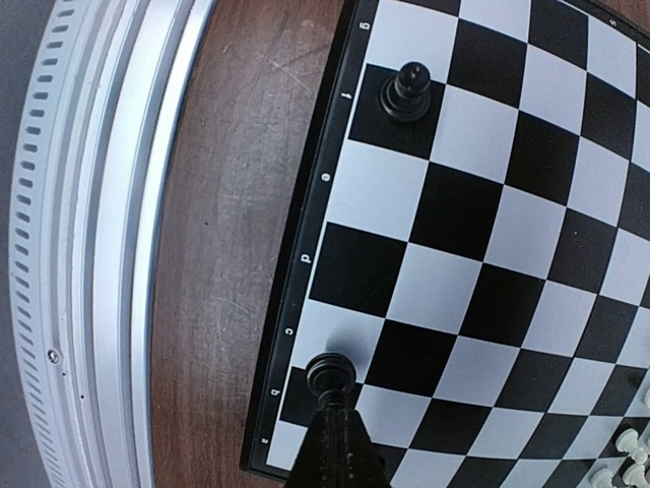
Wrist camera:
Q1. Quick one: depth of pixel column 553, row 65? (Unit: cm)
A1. 11.1 cm

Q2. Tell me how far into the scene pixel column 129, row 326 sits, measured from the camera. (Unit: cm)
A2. 16.4 cm

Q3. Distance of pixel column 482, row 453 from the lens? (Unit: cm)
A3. 13.9 cm

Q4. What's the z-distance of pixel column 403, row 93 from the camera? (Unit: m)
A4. 0.098 m

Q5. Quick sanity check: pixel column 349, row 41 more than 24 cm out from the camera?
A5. No

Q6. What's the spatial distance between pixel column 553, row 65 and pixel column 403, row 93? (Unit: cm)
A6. 7.8 cm

